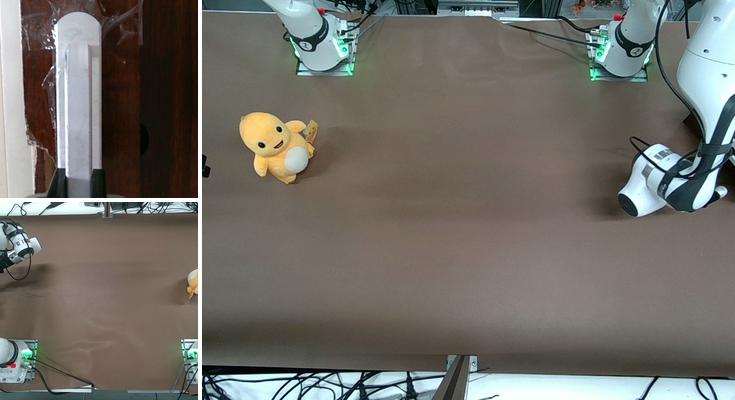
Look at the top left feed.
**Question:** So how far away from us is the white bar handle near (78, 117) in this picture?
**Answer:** 13.4 centimeters.

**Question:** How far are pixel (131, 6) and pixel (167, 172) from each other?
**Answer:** 18.0 centimeters.

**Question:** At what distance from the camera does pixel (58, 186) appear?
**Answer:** 13.6 centimeters.

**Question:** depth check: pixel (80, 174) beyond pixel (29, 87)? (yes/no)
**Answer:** No.

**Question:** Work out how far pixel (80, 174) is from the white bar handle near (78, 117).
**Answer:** 3.0 centimeters.

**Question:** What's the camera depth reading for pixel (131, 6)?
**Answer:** 16.6 centimeters.

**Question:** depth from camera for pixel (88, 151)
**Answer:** 13.6 centimeters.

